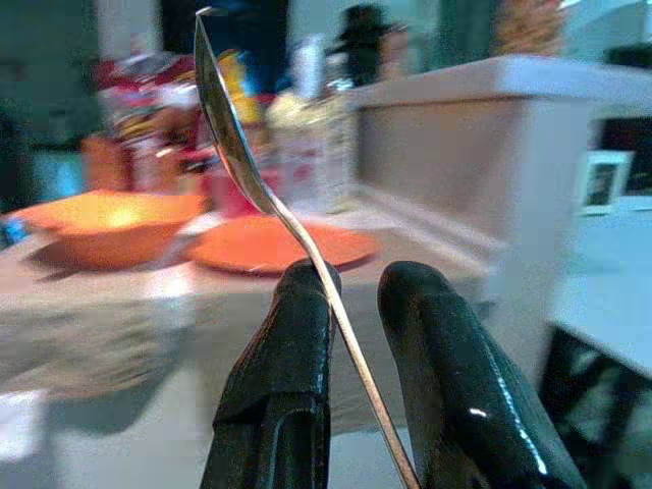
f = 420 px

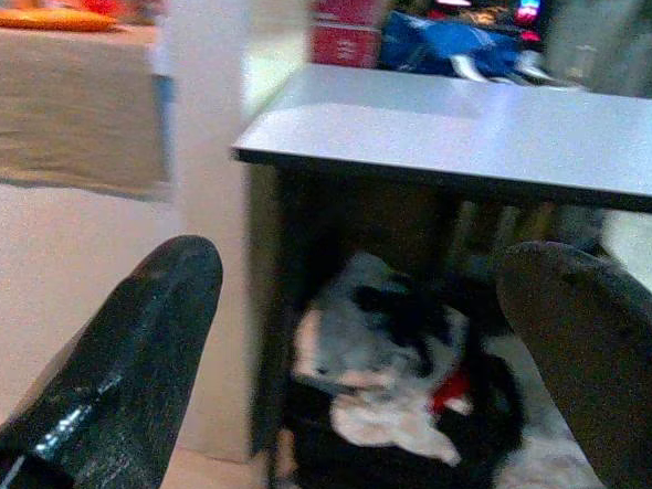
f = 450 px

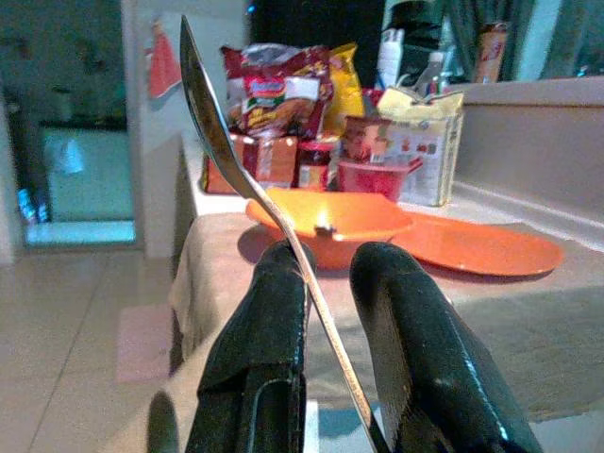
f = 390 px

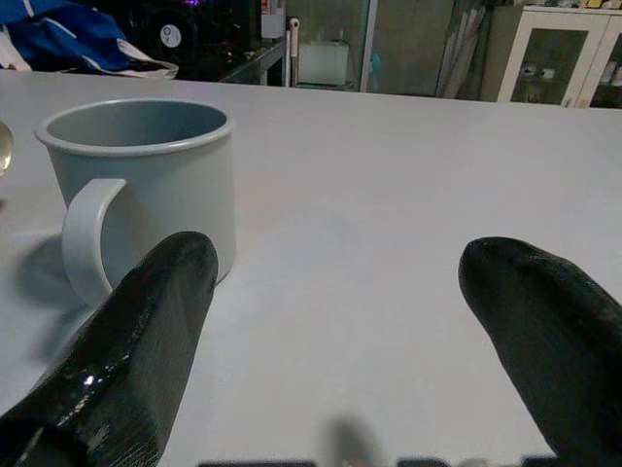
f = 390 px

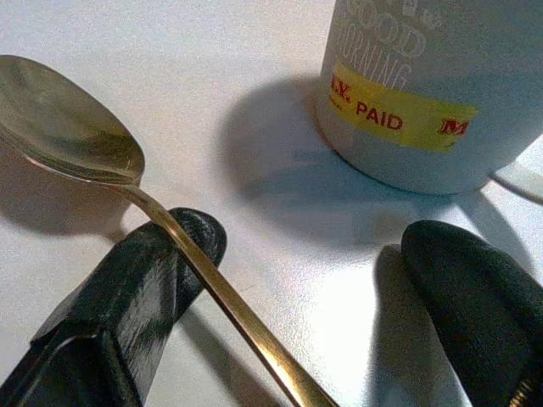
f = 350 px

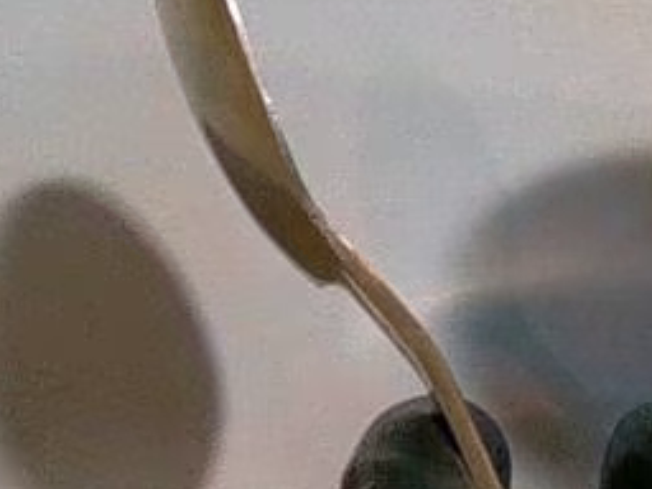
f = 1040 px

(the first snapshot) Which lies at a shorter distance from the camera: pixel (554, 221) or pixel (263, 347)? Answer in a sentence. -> Between pixel (554, 221) and pixel (263, 347), the lens is nearest to pixel (263, 347).
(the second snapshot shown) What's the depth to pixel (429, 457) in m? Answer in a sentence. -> The distance from the camera to pixel (429, 457) comes out to 0.760 m.
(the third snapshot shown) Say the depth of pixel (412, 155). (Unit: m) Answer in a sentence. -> The camera is separated from pixel (412, 155) by 0.754 m.
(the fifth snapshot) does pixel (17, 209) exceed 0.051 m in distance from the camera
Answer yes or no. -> Yes.
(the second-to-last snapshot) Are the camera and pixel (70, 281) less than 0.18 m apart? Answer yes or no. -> Yes.
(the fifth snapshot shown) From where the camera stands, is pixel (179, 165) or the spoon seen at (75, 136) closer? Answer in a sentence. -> Between pixel (179, 165) and the spoon seen at (75, 136), the one closer to the camera is the spoon seen at (75, 136).
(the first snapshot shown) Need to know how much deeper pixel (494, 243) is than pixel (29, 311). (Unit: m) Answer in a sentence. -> The front-to-back separation from pixel (29, 311) back to pixel (494, 243) is 0.138 m.
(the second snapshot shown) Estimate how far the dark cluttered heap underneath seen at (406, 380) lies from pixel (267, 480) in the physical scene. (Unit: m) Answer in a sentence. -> In the real scene, pixel (267, 480) and the dark cluttered heap underneath seen at (406, 380) are separated by 0.318 m, point to point.
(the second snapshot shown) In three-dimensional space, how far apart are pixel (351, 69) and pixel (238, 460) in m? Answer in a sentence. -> The distance of pixel (351, 69) from pixel (238, 460) is about 0.926 m.
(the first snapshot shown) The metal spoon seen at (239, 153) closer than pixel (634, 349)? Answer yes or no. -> Yes.
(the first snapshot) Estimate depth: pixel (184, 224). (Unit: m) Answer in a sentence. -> The range from the camera to pixel (184, 224) is 0.474 m.
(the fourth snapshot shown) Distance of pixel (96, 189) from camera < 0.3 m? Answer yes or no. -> Yes.
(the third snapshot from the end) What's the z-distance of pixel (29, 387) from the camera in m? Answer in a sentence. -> From the lens, pixel (29, 387) is about 0.147 m away.
